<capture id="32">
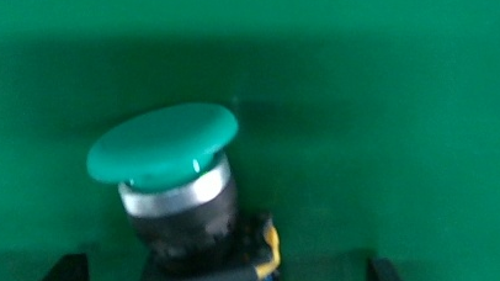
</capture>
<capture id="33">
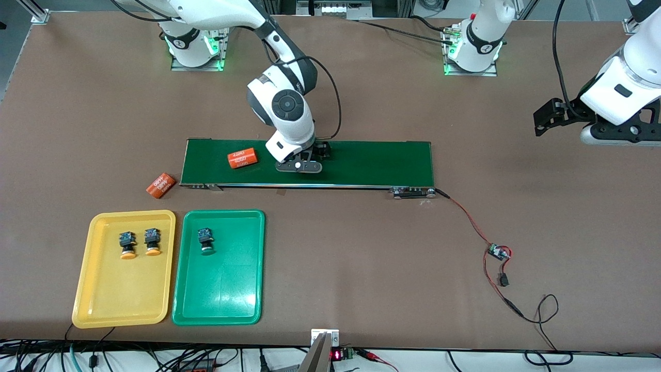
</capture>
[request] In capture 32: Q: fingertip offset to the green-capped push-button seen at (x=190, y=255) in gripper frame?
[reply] 0.9 centimetres to the left, 2.0 centimetres up and 3.2 centimetres back to reach the green-capped push-button seen at (x=190, y=255).
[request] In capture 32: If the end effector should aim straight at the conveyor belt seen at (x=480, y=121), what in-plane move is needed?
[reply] 7.2 centimetres to the right and 5.6 centimetres up, then it's aligned.
